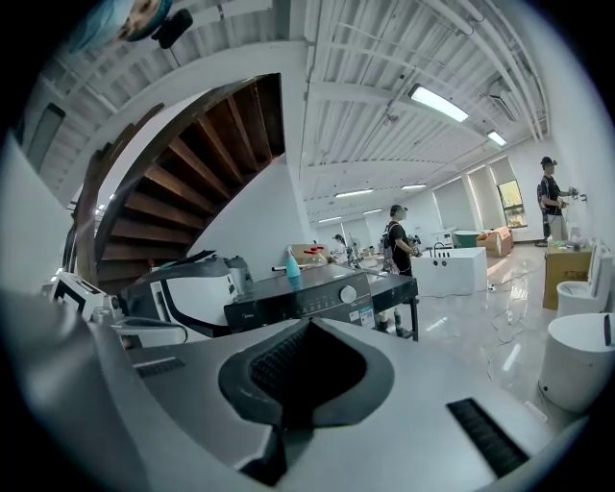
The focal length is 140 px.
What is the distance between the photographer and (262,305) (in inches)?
19.78

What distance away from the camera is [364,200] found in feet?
17.459

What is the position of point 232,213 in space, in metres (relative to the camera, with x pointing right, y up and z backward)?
(-1.066, 0.460, -1.833)

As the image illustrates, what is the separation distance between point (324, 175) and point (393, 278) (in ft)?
9.316

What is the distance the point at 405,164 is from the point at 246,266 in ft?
14.158

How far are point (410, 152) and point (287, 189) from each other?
3.023 m

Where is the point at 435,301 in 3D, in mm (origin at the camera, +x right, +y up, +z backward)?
(2174, -932, -1945)

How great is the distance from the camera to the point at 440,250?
7.430ft

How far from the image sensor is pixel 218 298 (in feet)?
2.312

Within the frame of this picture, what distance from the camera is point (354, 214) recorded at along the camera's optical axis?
5.845 m

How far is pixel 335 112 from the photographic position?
4.860 ft

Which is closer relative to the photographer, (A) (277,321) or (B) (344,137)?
(A) (277,321)

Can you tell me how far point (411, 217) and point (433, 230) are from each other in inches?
42.91

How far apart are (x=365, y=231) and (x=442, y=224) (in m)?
3.069

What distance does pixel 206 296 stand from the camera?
0.645m

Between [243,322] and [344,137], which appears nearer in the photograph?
[243,322]

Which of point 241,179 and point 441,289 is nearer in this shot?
point 241,179

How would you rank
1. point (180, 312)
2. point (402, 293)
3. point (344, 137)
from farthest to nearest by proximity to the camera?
point (344, 137)
point (402, 293)
point (180, 312)

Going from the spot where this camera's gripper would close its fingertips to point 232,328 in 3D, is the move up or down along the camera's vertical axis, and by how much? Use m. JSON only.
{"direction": "down", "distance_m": 0.270}

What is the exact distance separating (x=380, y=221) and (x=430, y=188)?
248.0cm

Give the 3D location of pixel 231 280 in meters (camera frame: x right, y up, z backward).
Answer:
(-0.557, -0.234, -0.945)

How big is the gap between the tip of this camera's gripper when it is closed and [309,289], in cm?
43.2

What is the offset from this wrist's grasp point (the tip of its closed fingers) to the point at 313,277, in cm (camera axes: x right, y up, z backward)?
(2.8, -9.8, -61.1)

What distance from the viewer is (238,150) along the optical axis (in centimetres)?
134.9

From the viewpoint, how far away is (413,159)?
115.20 inches

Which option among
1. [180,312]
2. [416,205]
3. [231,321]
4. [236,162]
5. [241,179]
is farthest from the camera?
[416,205]

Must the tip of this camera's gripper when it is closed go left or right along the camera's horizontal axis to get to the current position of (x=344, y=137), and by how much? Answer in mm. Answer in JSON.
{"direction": "right", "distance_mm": 583}
